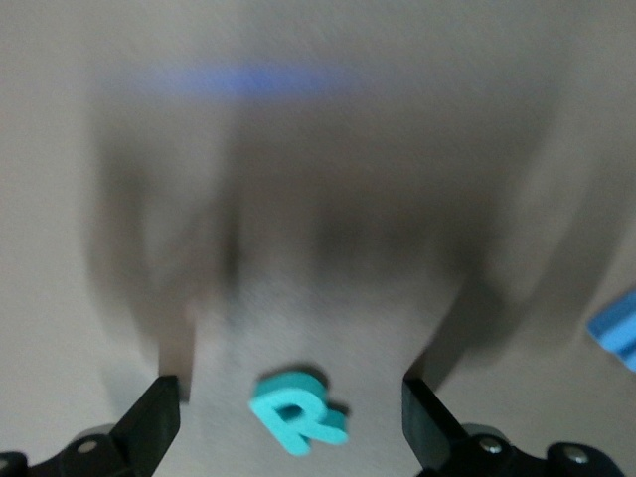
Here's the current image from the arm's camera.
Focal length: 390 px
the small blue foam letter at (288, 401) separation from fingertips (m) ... 0.04
